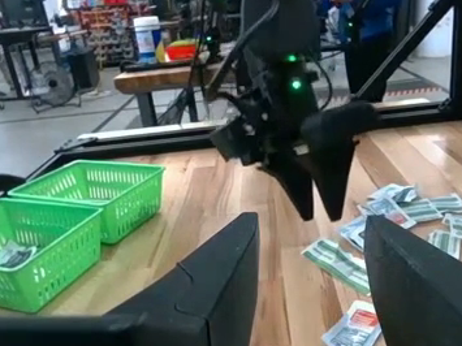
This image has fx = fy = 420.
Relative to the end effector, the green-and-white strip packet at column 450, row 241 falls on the right.
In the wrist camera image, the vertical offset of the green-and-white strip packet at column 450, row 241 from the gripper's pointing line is 15.8 centimeters down.
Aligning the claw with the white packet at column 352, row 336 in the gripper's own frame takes 4.3 centimeters to the right and 17.5 centimeters down.
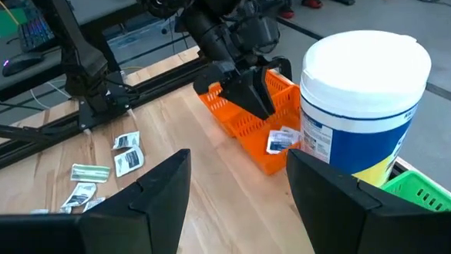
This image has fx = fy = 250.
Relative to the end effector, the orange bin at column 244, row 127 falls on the right.
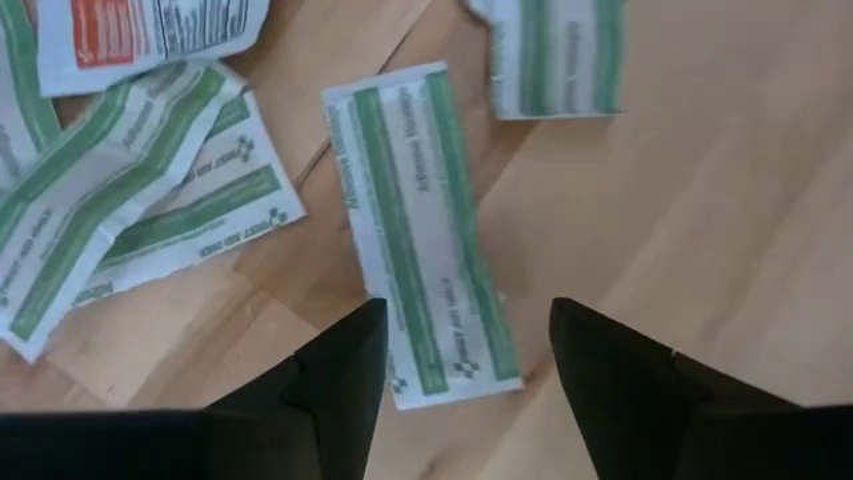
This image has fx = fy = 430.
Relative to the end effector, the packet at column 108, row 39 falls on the left.
